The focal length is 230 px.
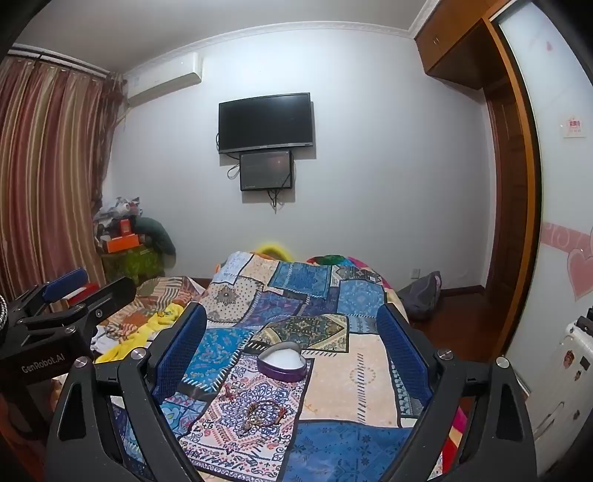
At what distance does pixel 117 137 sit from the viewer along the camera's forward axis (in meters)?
1.723

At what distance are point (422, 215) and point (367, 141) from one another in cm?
73.7

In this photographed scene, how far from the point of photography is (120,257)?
1454mm

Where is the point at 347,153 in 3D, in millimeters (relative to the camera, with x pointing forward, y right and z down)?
(1590, 447, -694)

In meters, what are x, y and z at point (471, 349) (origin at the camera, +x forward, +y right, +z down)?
(1.062, 1.251, 0.706)

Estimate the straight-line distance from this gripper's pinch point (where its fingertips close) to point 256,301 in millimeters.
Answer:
769

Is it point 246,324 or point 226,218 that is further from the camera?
point 226,218

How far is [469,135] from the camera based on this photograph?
1400 millimetres

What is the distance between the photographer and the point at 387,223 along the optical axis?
5.504 feet

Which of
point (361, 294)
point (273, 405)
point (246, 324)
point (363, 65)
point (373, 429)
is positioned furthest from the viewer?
point (363, 65)

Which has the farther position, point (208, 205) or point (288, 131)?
point (208, 205)

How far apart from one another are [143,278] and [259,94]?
5.401 feet

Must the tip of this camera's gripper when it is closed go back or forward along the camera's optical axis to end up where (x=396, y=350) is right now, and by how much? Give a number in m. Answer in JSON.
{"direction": "back", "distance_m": 0.031}

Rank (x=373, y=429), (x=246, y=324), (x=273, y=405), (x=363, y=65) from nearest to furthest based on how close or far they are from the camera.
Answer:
(x=373, y=429) < (x=273, y=405) < (x=246, y=324) < (x=363, y=65)

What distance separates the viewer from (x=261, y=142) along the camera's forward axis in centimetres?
156.8

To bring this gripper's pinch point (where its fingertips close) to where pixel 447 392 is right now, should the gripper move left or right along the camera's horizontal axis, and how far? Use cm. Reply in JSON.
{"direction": "right", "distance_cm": 5.5}

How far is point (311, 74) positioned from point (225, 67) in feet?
2.492

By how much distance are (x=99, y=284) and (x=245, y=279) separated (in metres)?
1.548

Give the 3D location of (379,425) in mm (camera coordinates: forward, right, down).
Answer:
(255, 143, 281)

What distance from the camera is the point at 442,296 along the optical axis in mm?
1766

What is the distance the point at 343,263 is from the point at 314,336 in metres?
0.568

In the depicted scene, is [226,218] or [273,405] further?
[226,218]

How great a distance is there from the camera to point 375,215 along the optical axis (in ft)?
5.500

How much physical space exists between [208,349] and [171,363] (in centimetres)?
48.6

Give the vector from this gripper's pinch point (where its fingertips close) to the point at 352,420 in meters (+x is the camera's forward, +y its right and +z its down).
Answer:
(0.144, 0.100, 0.239)

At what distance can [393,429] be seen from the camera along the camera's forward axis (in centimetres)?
24.1

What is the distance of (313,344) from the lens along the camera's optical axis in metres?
0.509
